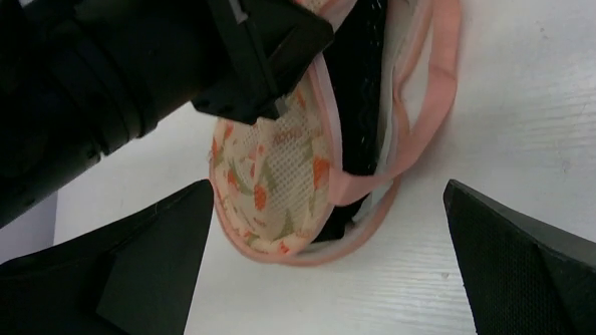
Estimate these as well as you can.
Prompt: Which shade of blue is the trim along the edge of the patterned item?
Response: The trim is pink, not blue.

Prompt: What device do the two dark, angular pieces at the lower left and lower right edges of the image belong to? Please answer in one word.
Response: Gripper

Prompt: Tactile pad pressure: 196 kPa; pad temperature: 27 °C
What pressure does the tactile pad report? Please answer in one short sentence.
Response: The tactile pad reports a pressure of 196 kPa.

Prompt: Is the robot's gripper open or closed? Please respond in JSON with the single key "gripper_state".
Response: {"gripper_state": "open"}

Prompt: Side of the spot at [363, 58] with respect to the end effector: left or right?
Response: Right

